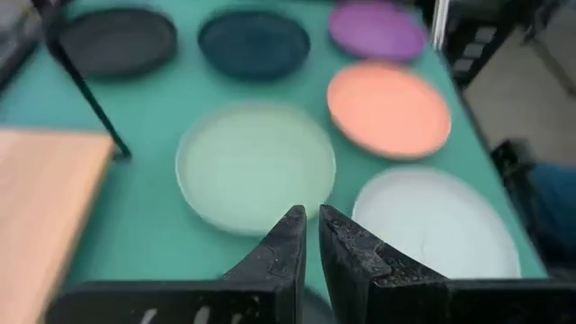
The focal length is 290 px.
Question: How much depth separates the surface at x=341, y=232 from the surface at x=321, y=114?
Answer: Looks like 37.7 cm.

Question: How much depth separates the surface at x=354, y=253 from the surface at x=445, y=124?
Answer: Looks like 38.2 cm.

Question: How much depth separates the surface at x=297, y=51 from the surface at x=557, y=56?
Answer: Looks like 153.8 cm.

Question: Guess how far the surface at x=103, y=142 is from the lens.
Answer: Approximately 33.6 cm.

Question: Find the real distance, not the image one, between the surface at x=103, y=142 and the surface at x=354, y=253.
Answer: My estimate is 35.6 cm.

